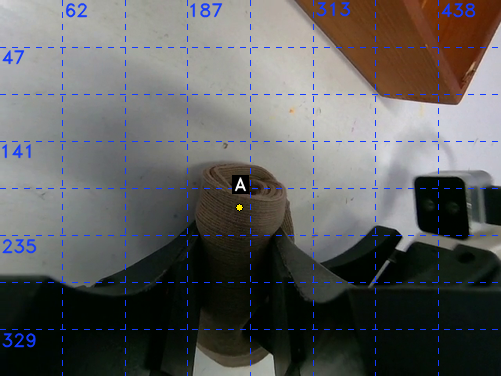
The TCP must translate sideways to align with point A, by 0.002 m right.
